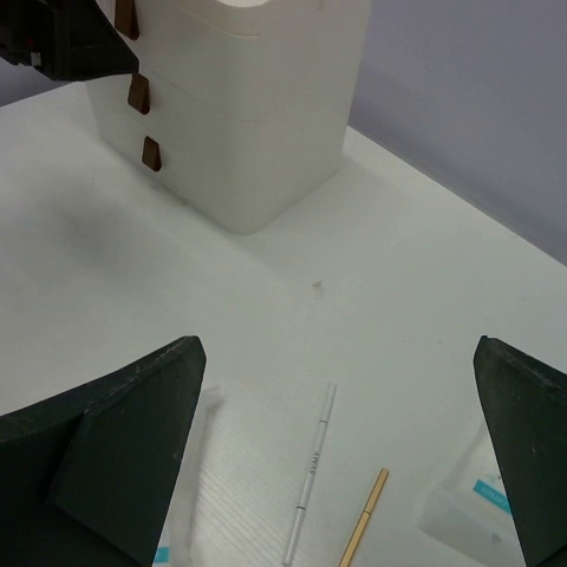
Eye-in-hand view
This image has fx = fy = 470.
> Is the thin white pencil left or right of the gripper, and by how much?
Left 20mm.
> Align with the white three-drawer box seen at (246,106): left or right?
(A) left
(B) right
(A) left
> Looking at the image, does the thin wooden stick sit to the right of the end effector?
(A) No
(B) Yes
(B) Yes
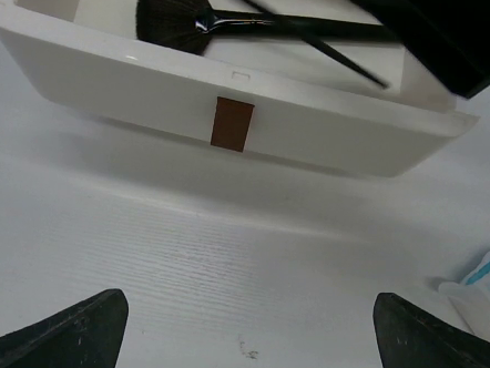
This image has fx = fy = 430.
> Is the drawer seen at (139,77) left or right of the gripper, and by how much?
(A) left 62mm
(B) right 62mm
(A) left 62mm
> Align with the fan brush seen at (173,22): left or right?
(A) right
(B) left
(B) left
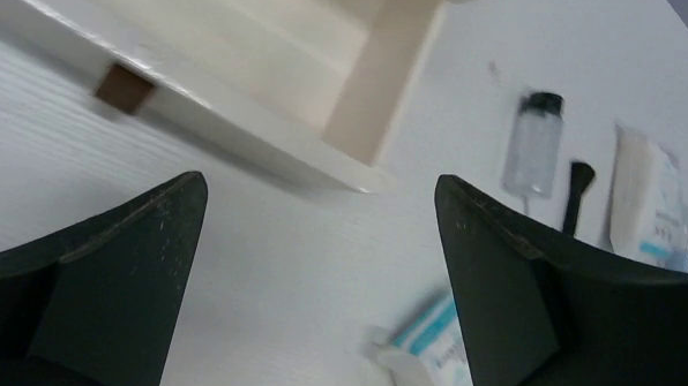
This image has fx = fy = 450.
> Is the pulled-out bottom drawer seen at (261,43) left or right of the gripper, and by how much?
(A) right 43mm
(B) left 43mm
(B) left 43mm
